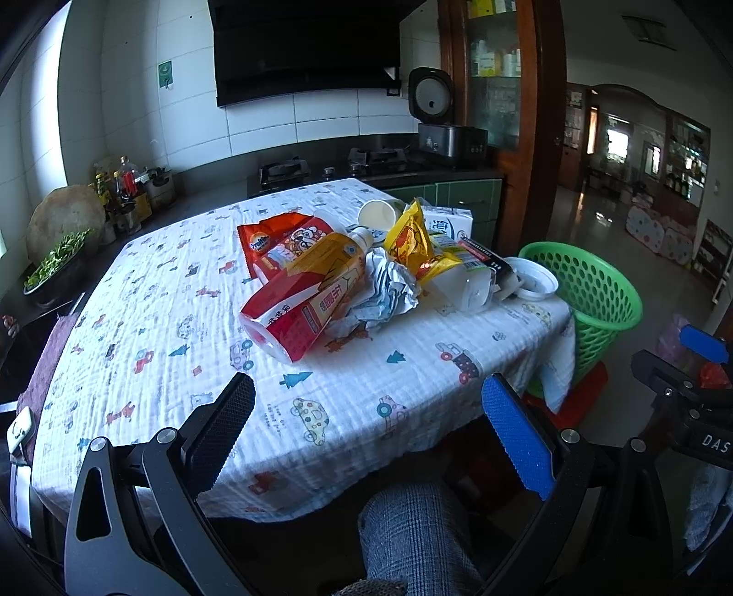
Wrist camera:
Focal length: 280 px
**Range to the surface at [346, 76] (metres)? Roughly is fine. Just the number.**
1.06

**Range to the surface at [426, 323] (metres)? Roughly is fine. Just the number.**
0.31

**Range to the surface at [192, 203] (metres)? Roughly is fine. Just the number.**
0.92

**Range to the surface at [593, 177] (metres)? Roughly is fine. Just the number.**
4.06

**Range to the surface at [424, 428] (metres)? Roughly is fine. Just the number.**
0.26

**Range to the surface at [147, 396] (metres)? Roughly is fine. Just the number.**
0.23

